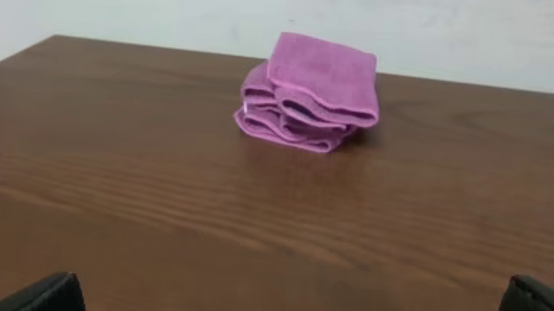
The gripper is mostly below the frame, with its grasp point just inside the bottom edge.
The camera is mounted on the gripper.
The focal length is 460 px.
- the purple cloth at pixel column 307, row 89 offset left or right of the jaws: 0.7 in right
- approach-axis distance from the fingertips to the purple cloth at pixel column 307, row 89: 12.6 in
